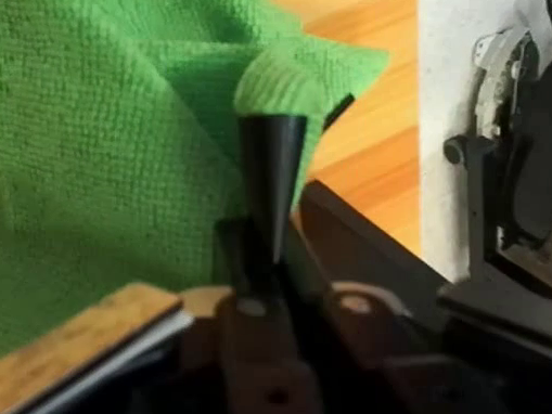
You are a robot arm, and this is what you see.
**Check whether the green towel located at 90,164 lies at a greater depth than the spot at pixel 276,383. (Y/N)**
Y.

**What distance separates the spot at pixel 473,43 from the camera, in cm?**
~117.2 cm.

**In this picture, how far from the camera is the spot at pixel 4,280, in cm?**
~21.0 cm.

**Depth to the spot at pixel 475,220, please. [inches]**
~50.0 in.

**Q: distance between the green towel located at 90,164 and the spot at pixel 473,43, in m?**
~1.053 m.

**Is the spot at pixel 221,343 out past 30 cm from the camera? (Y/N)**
N.

